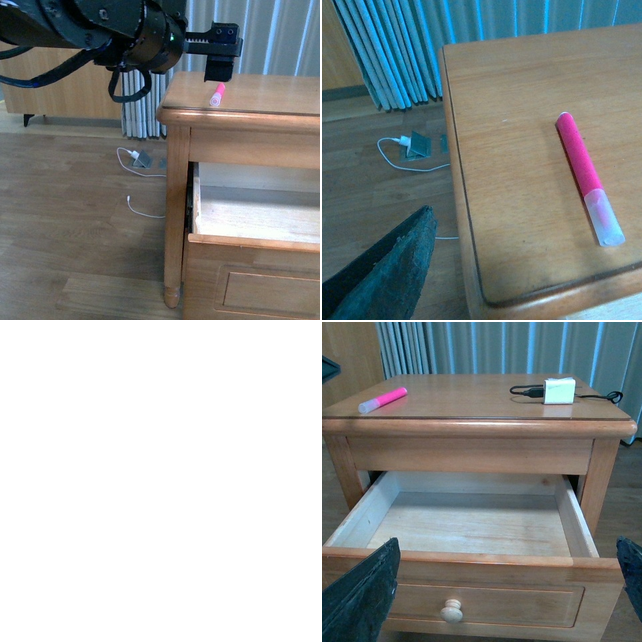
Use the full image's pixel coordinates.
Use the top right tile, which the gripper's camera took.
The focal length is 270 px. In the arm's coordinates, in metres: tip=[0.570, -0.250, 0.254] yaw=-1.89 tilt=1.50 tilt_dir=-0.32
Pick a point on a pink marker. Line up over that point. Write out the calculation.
Pink marker: at (588, 176)
Where the gripper would land: (533, 319)
Error right in the picture ≈ 0.046 m
Error up in the picture ≈ 0.085 m
Picture right, in the arm's axes = (cos(yaw), sin(yaw)) = (cos(-1.89), sin(-1.89)) = (-0.314, -0.949)
Picture up, in the arm's axes = (-sin(yaw), cos(yaw)) = (0.949, -0.314)
Move = error right · picture right + error up · picture up = 0.046 · (-0.314, -0.949) + 0.085 · (0.949, -0.314) = (0.066, -0.070) m
Target = tip + move = (0.570, -0.250) + (0.066, -0.070) = (0.636, -0.320) m
Length of the move = √(0.066² + (-0.070)²) = 0.096 m
Lined up before the move (within 0.02 m)? 0.096 ≥ 0.02, so no
